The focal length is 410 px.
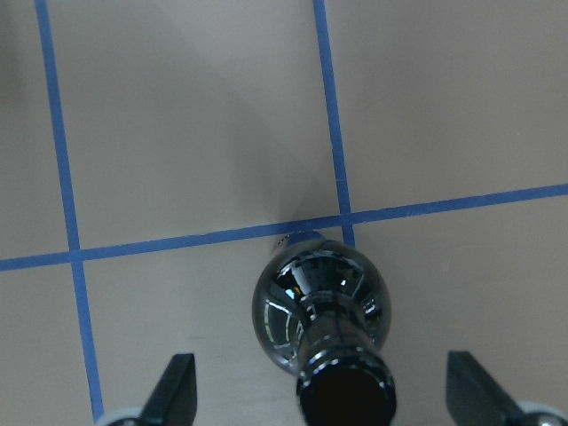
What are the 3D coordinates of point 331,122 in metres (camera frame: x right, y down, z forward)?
(0.038, -0.079, 0.361)

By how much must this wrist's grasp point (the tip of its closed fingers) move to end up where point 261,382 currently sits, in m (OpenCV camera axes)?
(-0.035, 0.092, 0.204)

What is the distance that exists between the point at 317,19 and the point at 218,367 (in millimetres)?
319

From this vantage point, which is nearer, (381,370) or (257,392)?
(381,370)

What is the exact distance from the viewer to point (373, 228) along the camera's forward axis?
1.191ft

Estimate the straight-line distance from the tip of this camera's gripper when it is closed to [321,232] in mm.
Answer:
207

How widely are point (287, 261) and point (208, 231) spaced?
0.17 metres

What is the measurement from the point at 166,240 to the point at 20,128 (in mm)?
161

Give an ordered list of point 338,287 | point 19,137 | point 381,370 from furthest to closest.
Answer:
1. point 19,137
2. point 338,287
3. point 381,370

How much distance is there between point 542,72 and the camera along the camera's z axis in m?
0.36

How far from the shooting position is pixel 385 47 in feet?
1.18

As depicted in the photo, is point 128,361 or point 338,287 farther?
point 128,361

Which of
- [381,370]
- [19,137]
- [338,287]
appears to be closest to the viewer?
[381,370]

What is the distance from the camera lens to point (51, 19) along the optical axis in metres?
0.36

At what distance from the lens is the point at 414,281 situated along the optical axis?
0.36m

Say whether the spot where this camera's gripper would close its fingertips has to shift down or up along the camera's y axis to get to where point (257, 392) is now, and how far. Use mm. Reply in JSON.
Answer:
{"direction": "down", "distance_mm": 102}

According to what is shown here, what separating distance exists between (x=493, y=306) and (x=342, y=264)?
0.24m

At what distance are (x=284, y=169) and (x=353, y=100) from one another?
0.281 feet

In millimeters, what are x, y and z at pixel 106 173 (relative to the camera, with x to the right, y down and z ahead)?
(-159, -34, 360)

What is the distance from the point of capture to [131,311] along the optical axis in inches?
14.26

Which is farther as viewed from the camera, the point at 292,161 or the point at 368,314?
the point at 292,161

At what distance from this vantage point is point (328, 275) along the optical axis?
7.53 inches

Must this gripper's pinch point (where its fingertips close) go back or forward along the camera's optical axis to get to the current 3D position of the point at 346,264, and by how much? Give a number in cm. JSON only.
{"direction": "forward", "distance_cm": 3.6}

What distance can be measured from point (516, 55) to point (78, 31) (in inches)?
15.19

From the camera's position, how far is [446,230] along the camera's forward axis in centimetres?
36.4

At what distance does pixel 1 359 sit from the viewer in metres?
0.36

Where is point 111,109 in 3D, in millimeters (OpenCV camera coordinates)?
(-155, -90, 359)
